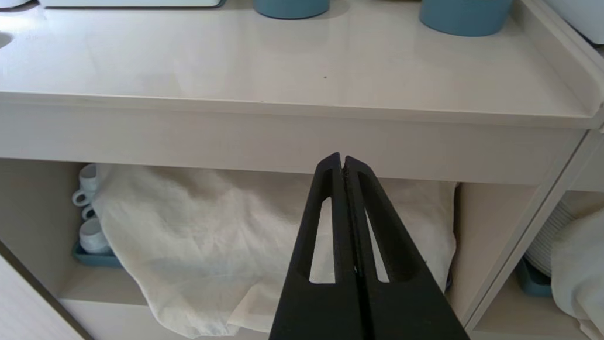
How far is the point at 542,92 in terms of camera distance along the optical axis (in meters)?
0.405

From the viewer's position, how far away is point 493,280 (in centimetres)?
59.0

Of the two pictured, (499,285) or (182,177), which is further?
(182,177)

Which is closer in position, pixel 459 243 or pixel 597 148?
pixel 597 148

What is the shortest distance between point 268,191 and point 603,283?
2.095 ft

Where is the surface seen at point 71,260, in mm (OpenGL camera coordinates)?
(-486, -191, -804)

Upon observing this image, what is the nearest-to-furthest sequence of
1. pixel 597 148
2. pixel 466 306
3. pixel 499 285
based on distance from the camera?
1. pixel 597 148
2. pixel 499 285
3. pixel 466 306

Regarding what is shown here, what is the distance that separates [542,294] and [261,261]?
1.844ft

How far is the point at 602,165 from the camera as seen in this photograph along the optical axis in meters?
0.414

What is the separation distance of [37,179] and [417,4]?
0.734 m

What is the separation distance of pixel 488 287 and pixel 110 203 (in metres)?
0.697

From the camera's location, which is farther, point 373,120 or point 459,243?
point 459,243

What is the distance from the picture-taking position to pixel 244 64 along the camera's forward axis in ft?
1.513

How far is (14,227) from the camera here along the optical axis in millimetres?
664

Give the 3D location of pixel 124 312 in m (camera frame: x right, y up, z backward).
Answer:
(-0.363, -0.292, -0.777)

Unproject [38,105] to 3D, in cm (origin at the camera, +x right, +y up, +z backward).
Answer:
(-29.0, 7.1, -42.8)

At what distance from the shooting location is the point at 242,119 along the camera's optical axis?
0.414 meters

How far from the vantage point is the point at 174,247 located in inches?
29.07

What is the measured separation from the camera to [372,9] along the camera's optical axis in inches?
23.02

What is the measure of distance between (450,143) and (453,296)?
433 millimetres

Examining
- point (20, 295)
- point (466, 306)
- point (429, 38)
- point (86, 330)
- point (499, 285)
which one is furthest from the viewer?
point (86, 330)

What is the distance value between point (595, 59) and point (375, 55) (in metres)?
0.233

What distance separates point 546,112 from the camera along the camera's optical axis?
1.237 ft
